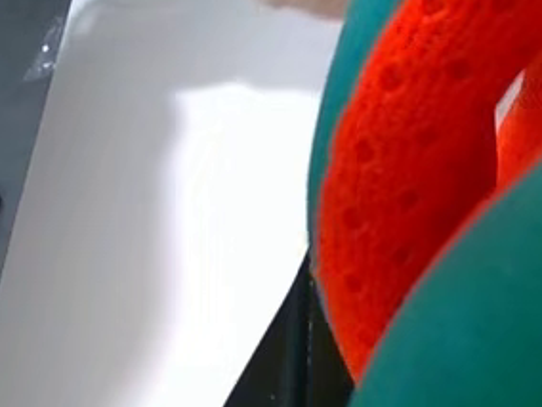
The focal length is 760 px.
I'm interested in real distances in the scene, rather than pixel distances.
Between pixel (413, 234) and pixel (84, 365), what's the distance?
240 mm
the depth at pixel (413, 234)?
60 mm
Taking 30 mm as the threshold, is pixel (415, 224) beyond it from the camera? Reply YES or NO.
YES
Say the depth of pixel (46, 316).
298 mm
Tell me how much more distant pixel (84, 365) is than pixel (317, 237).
218 mm
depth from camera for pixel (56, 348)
289 mm
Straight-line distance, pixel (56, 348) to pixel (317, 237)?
245 mm
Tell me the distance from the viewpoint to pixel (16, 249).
319 mm
